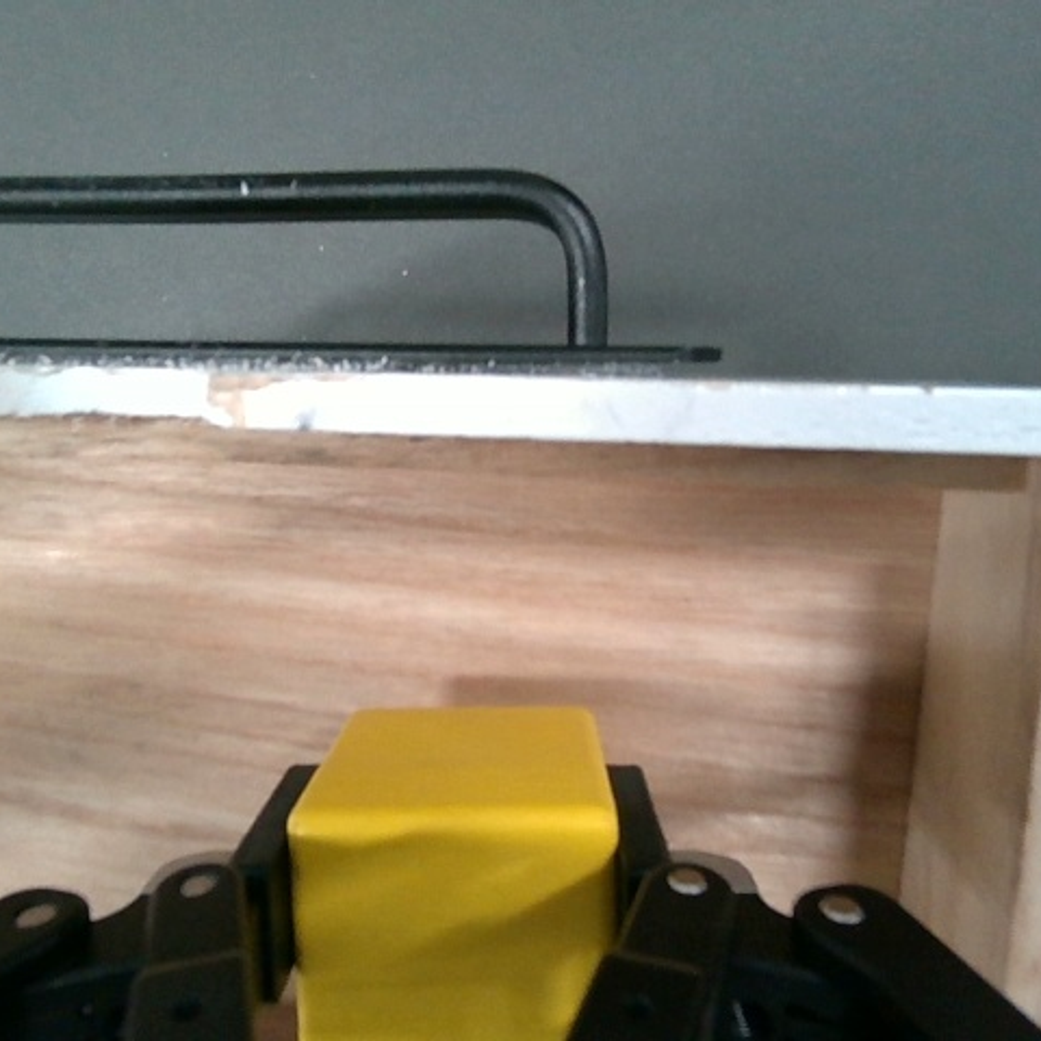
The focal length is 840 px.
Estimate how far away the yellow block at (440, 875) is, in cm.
12.5
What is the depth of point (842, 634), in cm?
20.1
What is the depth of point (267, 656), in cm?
21.3
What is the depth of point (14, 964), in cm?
9.9
